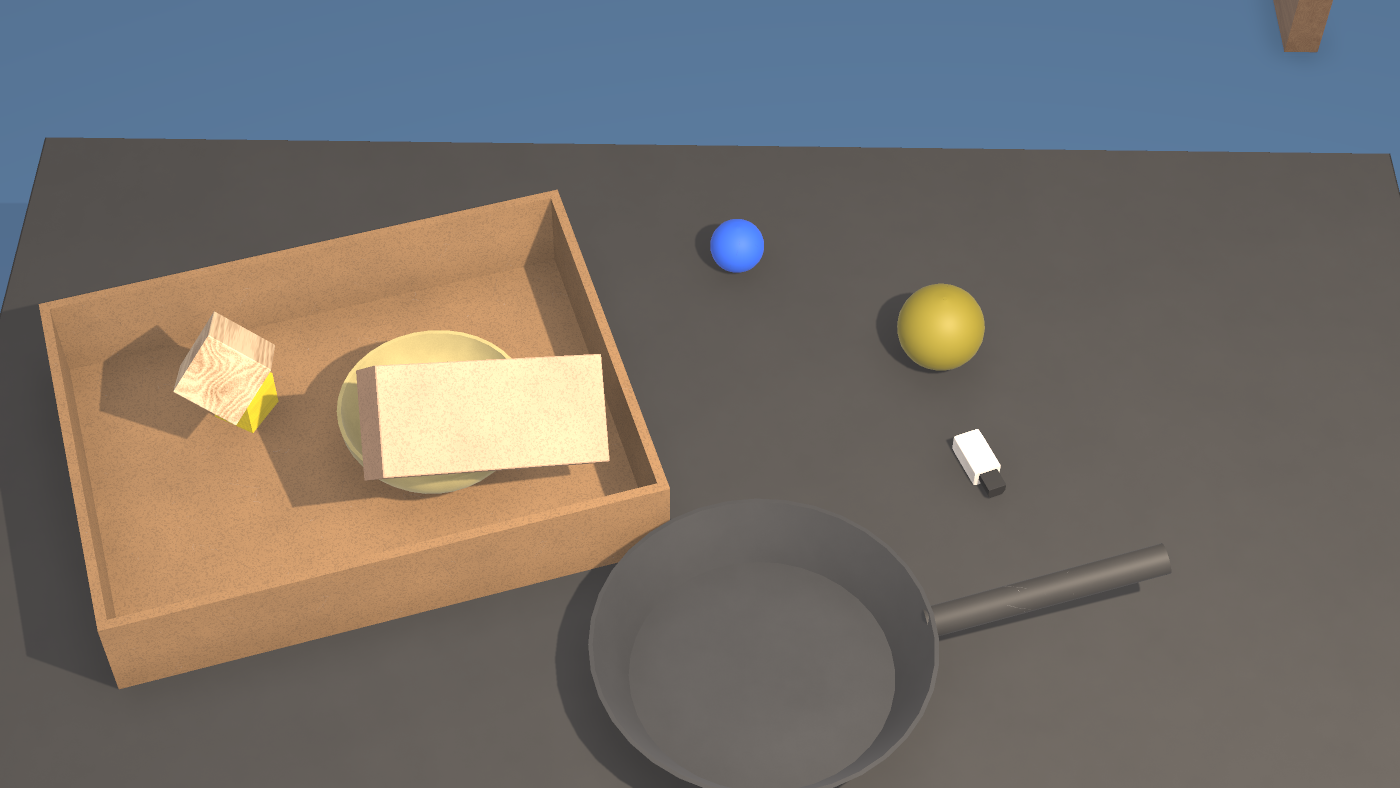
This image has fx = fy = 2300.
Question: Along the viewing direction, how far away is the box seen at (x=481, y=415) (feet)?
Answer: ~5.3 feet

Question: Tell me the distance between the camera and the plug seen at (x=979, y=462). I need it in feet.
Answer: ~5.6 feet

Question: Roughly how far is the plug seen at (x=979, y=462) from the ball seen at (x=737, y=245) in the actual scene (feet)?
Answer: ~0.9 feet

Question: Quick one: depth of the surface at (x=655, y=505) (feet)?
Answer: ~5.3 feet

Question: The ball seen at (x=737, y=245) — depth (feet)?
Answer: ~5.9 feet

Question: Determine whether the pan seen at (x=788, y=642) is located at a distance greater than 12 feet from the camera. Return a boolean.
Answer: False

Question: Find the depth of the surface at (x=589, y=205). I need it in feet.
Answer: ~6.2 feet

